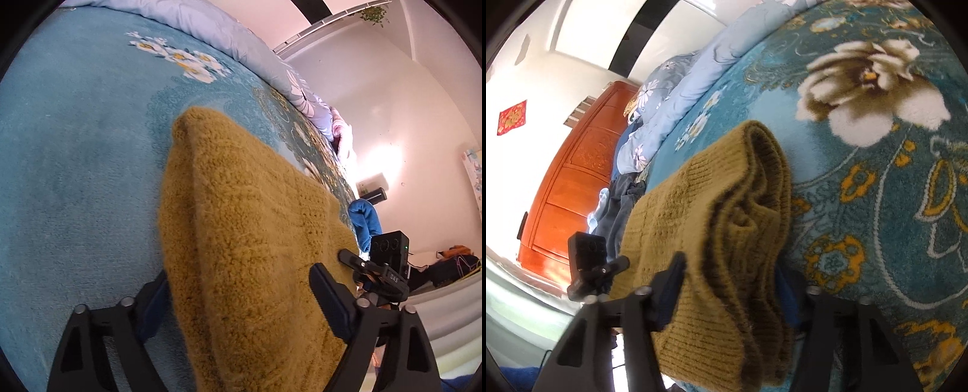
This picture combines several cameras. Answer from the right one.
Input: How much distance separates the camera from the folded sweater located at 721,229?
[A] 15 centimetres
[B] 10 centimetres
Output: [B]
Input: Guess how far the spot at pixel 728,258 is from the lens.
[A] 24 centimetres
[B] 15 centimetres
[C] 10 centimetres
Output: [C]
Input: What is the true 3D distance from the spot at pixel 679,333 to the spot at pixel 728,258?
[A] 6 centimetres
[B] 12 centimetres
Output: [A]
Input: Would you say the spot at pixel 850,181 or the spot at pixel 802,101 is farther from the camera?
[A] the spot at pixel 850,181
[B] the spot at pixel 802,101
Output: [B]
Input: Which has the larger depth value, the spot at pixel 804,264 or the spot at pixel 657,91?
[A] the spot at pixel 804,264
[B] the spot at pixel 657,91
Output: [B]
